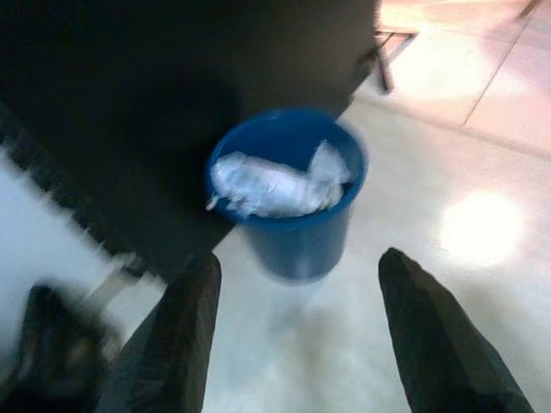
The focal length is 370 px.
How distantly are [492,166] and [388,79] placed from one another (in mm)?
417

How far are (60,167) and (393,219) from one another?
2.278 ft

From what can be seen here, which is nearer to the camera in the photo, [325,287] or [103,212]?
[103,212]

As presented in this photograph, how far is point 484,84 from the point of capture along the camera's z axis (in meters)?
1.144

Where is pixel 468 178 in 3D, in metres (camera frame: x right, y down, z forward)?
(0.482, -0.069, 0.928)

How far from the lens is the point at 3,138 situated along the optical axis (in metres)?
0.474

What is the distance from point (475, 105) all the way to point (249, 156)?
0.750 meters

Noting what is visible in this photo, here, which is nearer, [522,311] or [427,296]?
[427,296]

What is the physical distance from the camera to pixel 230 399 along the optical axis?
2.240ft

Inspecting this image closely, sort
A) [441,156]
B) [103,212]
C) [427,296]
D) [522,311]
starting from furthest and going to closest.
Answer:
[441,156] > [522,311] > [103,212] > [427,296]

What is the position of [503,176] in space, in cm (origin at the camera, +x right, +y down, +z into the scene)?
(56.4, -7.3, 91.9)

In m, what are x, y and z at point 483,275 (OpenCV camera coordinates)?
(0.435, 0.144, 0.777)

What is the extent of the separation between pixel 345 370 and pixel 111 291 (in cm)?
52.9

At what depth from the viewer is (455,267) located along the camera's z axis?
0.794 metres

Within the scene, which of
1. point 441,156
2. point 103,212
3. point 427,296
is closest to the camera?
point 427,296

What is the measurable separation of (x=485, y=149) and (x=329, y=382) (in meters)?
0.720

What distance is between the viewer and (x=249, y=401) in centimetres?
67.8

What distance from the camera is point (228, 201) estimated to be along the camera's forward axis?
651 mm

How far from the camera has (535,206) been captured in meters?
0.861

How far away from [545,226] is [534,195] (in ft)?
0.296

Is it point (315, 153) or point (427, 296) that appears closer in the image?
point (427, 296)

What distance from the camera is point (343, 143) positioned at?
2.391 ft

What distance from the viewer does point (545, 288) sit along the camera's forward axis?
749 mm
